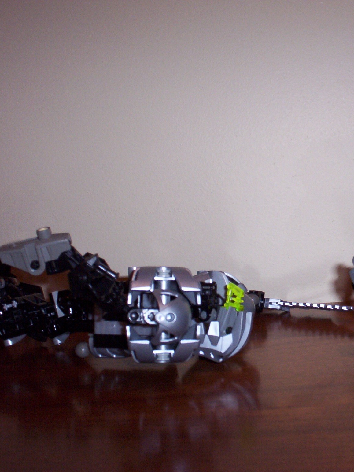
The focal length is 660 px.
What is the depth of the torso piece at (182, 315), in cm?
42.5
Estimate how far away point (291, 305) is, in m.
0.538
